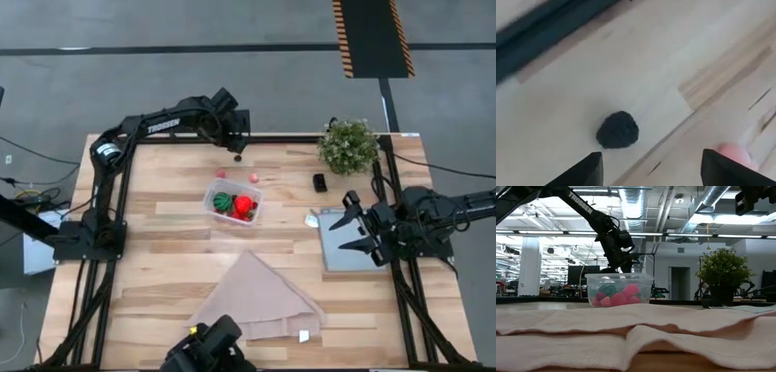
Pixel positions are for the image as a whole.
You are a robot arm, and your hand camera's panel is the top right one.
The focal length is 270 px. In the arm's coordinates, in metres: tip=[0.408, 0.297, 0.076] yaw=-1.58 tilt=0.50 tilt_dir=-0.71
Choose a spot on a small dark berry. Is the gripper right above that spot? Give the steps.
Small dark berry: at (617, 130)
Spot straight below the gripper: (609, 149)
Offset right in the image ≈ 0.005 m
Offset up in the image ≈ 0.011 m
Image right, in the arm's axes = (cos(yaw), sin(yaw)) = (cos(-1.58), sin(-1.58)) = (-0.009, -1.000)
Image up, in the arm's axes = (-sin(yaw), cos(yaw)) = (1.000, -0.009)
Move = offset right × image right + offset up × image up = 0.005 × (-0.009, -1.000) + 0.011 × (1.000, -0.009) = (0.011, -0.005) m
Goal = tip + move = (0.408, 0.297) + (0.011, -0.005) = (0.419, 0.292) m
Distance to move = √(0.011² + (-0.005)²) = 0.012 m
Lined up (within 0.02 m)? 0.012 < 0.02, so yes
